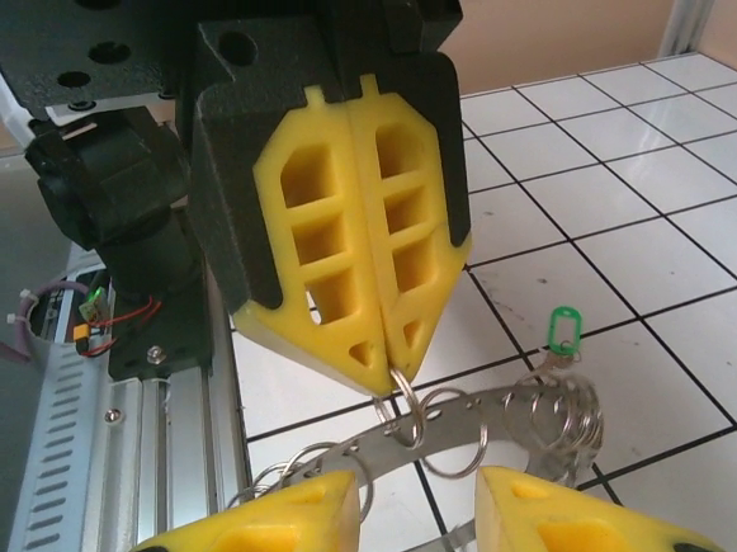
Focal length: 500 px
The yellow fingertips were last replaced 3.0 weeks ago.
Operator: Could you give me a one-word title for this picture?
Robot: Robotics
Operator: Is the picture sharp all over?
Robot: No, it looks a bit soft and grainy, with some blur around the metal rings.
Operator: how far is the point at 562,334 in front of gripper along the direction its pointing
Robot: Around 25.8 cm
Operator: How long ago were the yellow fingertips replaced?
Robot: 3.0 weeks ago
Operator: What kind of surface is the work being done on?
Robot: It's a white surface marked with a grid of dark lines, like tiles.
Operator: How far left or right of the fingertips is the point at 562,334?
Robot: 11.4 cm right
